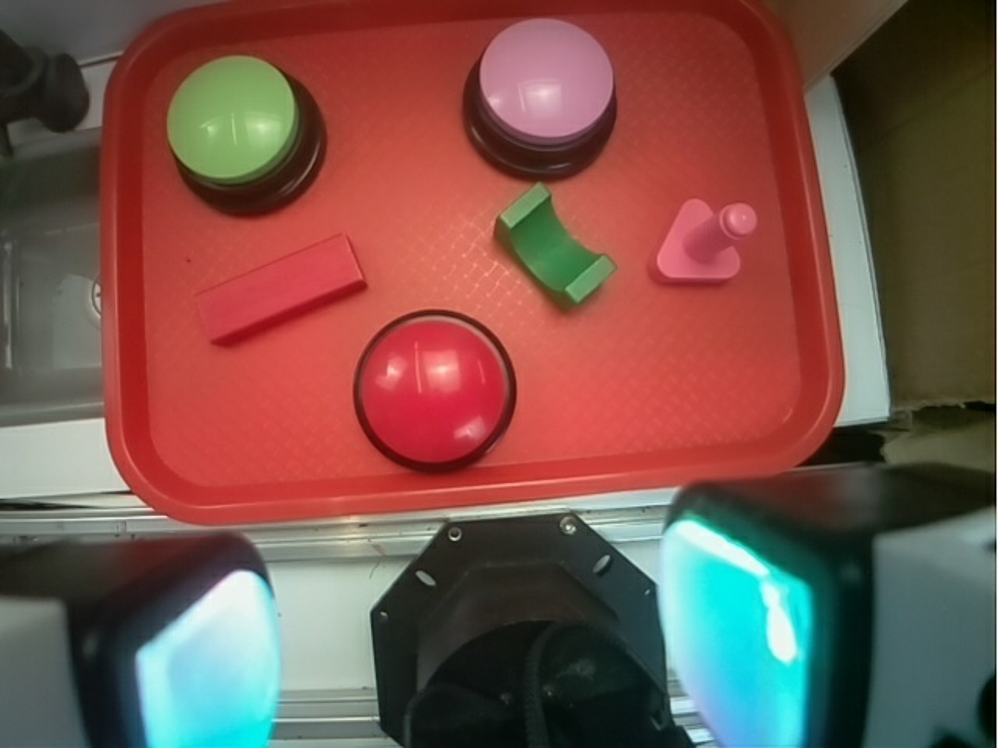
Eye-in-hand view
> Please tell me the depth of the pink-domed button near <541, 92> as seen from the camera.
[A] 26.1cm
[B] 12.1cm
A
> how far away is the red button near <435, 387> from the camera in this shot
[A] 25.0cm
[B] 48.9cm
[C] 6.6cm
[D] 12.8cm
A
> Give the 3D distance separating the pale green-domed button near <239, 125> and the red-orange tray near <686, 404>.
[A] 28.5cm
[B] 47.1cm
A
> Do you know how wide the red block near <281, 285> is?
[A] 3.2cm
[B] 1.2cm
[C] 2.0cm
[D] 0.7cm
A
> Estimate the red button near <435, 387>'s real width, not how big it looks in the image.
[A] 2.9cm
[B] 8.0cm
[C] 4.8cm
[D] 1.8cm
B
